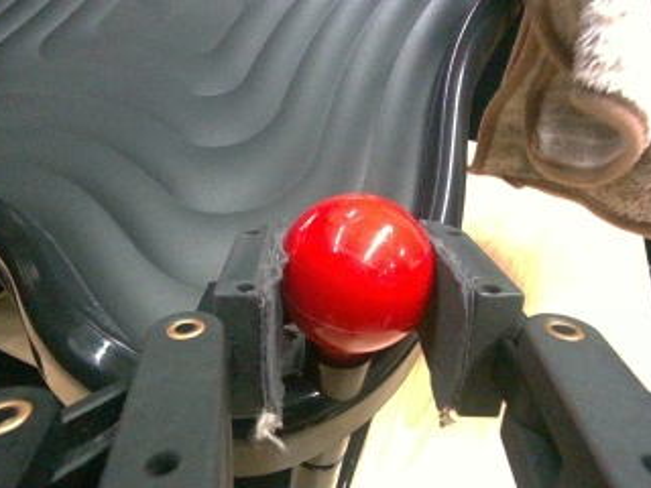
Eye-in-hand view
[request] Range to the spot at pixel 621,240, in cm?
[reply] 40.1 centimetres.
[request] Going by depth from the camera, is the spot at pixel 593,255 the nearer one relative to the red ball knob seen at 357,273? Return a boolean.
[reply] False
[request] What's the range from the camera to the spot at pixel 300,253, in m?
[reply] 0.092 metres.
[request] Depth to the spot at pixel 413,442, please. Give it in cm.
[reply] 21.4 centimetres.
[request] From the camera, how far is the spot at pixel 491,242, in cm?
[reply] 37.2 centimetres.
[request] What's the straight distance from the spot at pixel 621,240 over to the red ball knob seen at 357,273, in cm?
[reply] 40.7 centimetres.
